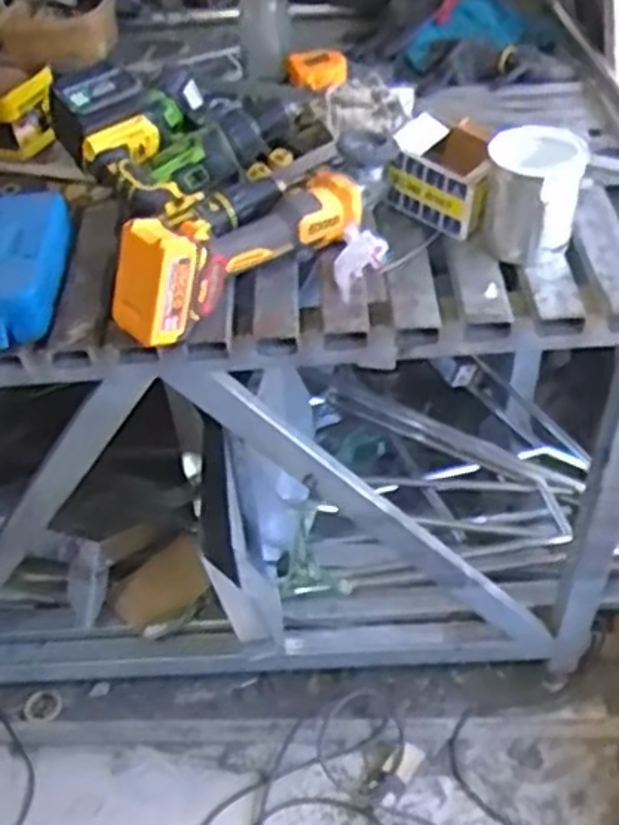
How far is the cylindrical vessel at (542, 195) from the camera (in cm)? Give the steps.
Opposite edges: (529, 125), (529, 265)
Actual size ≈ 16.0 cm
Apparent size = 265 - 125 = 140 px
Focal length ≈ 880 px
Distance = focal length * actual size / apparent size = 880 * 16.0 / 140 = 100.6 cm
